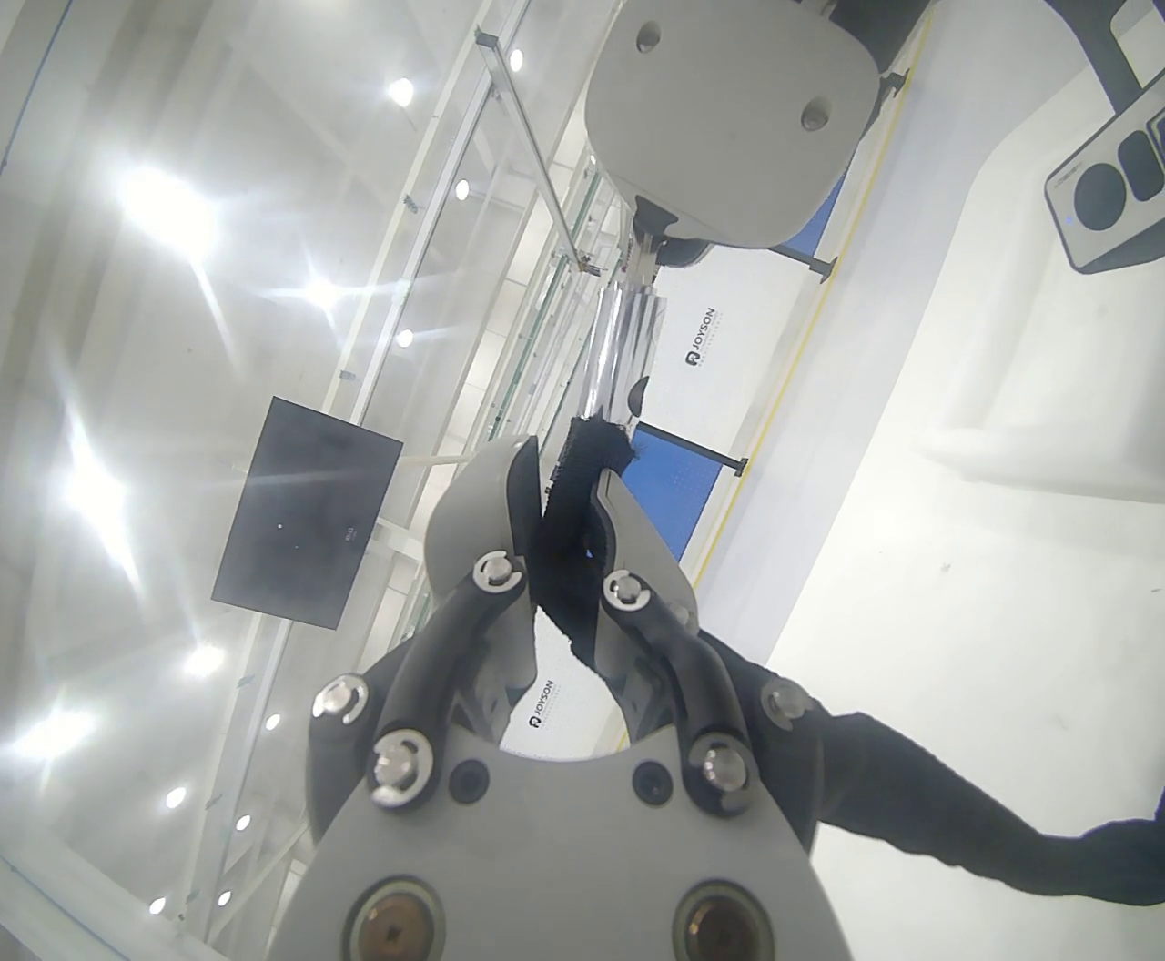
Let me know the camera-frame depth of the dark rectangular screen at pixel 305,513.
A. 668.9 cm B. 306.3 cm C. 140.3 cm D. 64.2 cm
B
